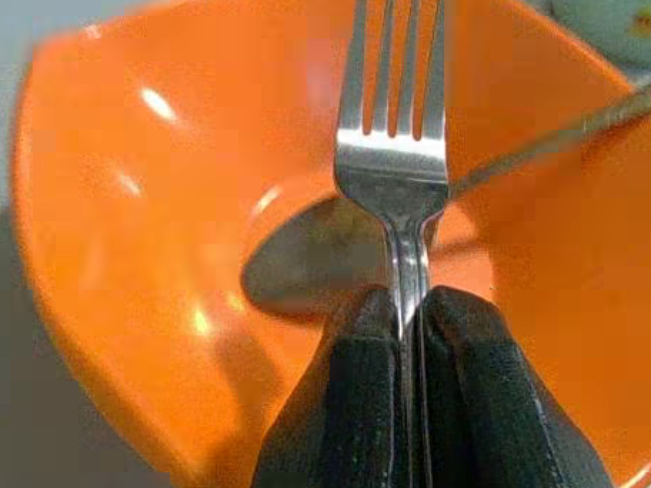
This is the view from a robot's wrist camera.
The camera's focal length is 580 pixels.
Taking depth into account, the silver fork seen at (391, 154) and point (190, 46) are 3.2 in apart.
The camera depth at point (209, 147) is 7.3 in.
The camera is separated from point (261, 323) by 7.0 in.
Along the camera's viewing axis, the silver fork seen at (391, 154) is 5.2 in out.
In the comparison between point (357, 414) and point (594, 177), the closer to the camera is point (357, 414).
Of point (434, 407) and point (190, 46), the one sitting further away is point (190, 46).
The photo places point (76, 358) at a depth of 4.6 in.
